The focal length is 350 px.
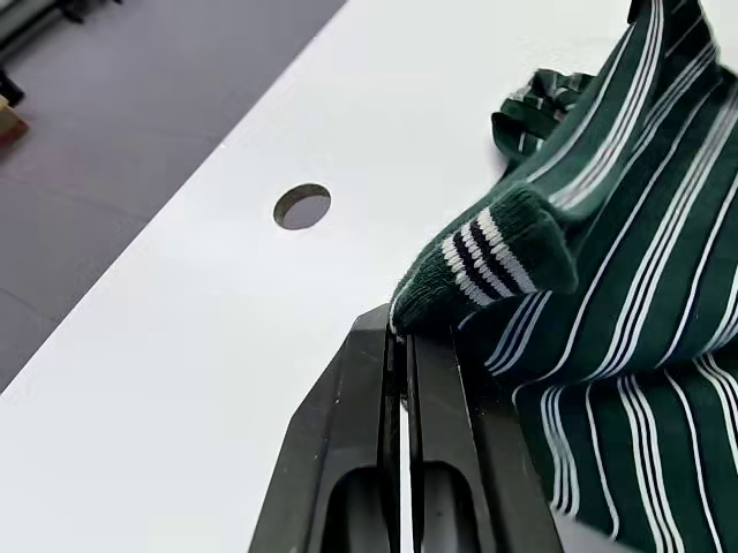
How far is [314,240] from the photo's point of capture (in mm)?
290

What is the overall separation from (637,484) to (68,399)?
0.360 meters

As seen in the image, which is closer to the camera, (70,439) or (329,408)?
(329,408)

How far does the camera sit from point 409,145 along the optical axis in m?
0.320

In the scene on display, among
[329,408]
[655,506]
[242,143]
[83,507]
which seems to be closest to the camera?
[329,408]

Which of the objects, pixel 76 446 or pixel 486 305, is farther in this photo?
pixel 76 446

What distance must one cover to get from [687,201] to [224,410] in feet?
1.072

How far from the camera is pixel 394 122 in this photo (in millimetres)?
337

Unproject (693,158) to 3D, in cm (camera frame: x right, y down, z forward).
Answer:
(20.4, -9.1, 22.9)

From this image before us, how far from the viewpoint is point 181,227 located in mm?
319

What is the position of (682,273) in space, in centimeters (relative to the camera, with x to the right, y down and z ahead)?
(16.8, -1.2, 19.8)

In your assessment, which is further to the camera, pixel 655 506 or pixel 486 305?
pixel 655 506

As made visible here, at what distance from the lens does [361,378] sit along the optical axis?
6.5cm

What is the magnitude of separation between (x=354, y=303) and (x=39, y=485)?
9.66 inches

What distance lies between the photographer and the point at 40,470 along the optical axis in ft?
0.773

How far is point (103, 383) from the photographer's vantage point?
0.849ft

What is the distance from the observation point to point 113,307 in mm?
289

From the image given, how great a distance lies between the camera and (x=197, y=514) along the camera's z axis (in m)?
0.208

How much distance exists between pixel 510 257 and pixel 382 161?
27.3 centimetres

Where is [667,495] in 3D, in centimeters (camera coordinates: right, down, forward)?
(12.2, 8.7, 14.9)

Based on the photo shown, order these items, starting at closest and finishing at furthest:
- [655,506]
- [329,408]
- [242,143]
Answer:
[329,408], [655,506], [242,143]

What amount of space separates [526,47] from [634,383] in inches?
13.26

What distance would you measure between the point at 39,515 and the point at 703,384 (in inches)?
15.93
